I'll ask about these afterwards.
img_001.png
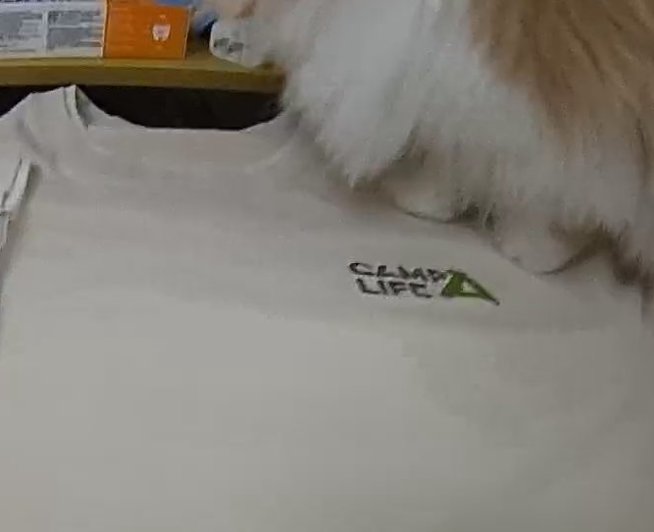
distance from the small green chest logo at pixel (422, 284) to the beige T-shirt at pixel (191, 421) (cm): 15.5
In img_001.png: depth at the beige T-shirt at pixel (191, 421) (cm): 25.0
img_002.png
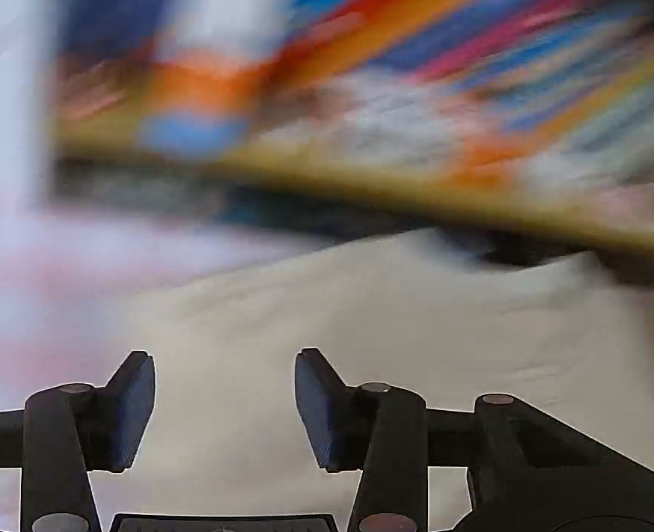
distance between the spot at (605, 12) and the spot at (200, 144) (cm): 32.1
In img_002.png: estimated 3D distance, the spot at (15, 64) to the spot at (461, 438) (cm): 24.9
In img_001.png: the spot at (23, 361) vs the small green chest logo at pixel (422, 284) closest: spot at (23, 361)
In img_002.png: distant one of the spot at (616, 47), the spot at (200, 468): spot at (616, 47)
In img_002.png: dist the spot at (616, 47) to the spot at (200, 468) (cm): 42.3
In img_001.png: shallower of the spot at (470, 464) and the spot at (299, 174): spot at (470, 464)
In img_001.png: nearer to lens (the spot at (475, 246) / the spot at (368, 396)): spot at (368, 396)
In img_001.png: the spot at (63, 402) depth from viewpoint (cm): 24.4
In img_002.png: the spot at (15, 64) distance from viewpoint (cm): 22.6
